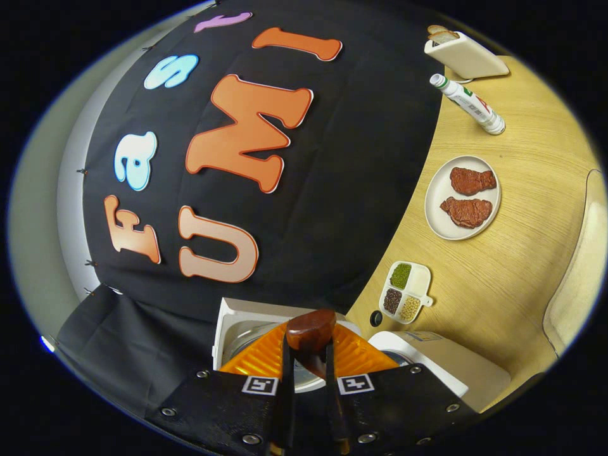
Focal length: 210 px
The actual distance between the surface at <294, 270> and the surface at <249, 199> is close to 30.8 centimeters.
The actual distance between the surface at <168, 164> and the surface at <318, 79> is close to 50.6 centimeters.
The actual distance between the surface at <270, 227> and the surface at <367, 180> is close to 32.4 centimeters.
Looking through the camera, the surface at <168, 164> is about 47.7 centimeters away.
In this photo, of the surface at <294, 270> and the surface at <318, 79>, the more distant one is the surface at <294, 270>.
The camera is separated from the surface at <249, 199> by 55.2 centimeters.
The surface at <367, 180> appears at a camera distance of 55.6 centimeters.
